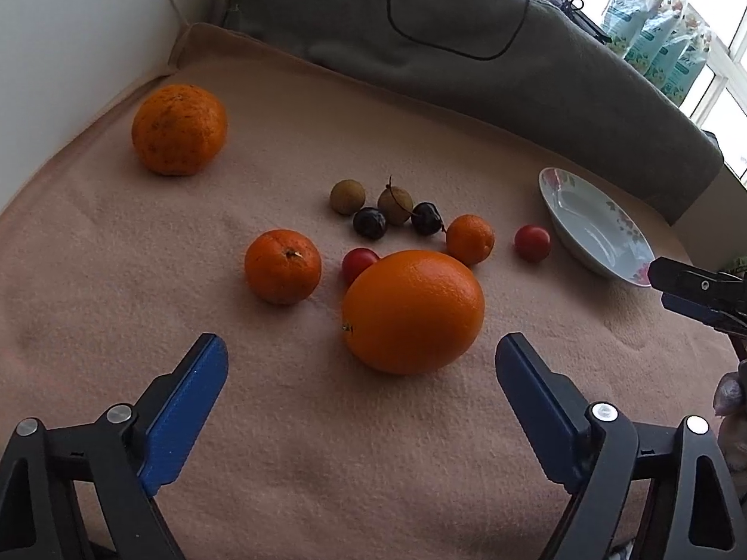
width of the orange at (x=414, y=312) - 6.9 centimeters
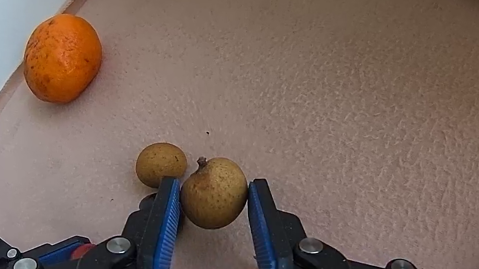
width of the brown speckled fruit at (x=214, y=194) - 2.6 centimeters
